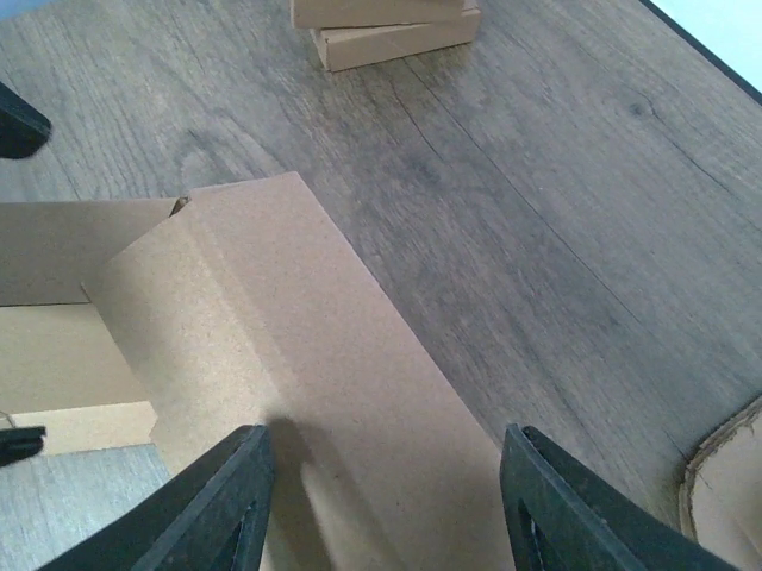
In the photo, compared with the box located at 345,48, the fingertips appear lower.
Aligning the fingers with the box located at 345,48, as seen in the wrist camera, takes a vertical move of 0.088 meters up.
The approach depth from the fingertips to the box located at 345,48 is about 0.352 meters.
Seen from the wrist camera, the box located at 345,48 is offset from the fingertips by 0.033 meters left.
